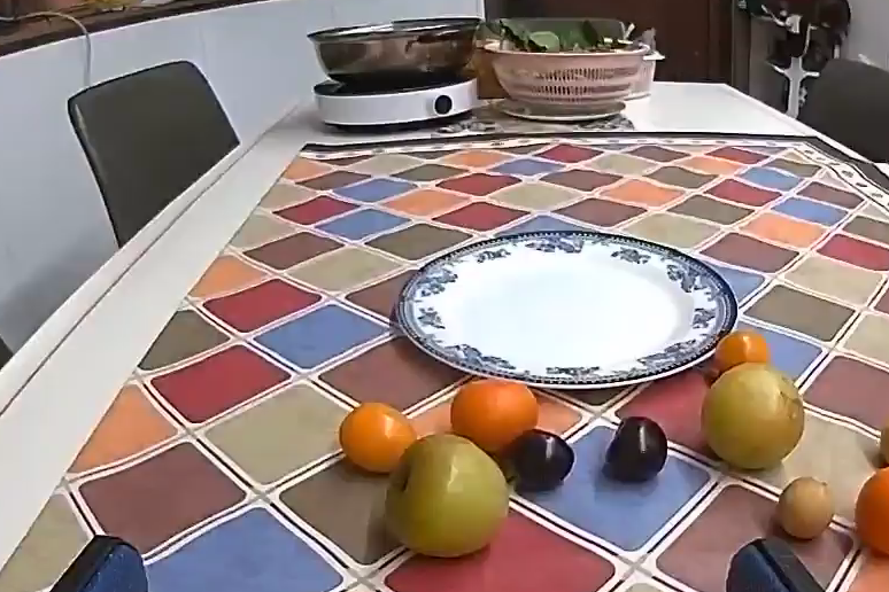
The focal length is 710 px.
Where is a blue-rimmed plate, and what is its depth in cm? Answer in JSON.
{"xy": [531, 305], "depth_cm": 47.1}
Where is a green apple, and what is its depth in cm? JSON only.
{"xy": [447, 492], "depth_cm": 26.2}
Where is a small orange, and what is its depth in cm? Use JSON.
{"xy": [377, 430], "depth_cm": 32.4}
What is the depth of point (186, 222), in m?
0.703
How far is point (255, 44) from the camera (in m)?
2.046
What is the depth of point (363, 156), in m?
0.874
